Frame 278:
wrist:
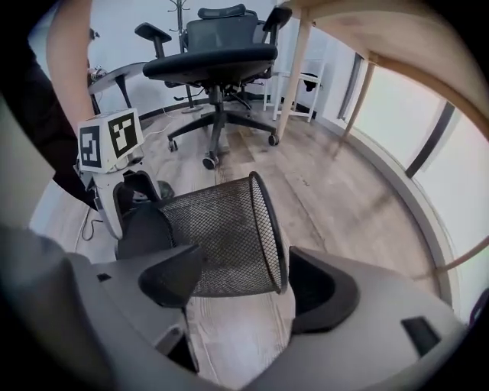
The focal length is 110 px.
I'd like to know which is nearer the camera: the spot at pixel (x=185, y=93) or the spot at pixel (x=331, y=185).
spot at pixel (x=331, y=185)

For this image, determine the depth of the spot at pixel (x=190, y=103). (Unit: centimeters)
125.2

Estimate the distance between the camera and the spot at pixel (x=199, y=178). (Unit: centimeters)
49.0

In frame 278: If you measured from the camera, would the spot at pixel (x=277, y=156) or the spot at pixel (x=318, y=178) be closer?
spot at pixel (x=318, y=178)

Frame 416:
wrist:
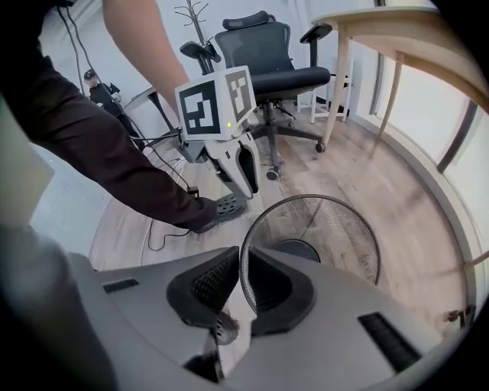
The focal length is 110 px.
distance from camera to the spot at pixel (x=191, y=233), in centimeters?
52.6

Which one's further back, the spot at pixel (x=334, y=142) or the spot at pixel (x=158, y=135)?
spot at pixel (x=158, y=135)

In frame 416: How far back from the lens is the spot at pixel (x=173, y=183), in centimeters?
34.1

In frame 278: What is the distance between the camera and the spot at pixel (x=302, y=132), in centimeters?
82.2

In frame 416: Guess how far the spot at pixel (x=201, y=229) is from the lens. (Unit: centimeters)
49.0

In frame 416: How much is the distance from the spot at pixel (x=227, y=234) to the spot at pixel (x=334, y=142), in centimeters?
95.1

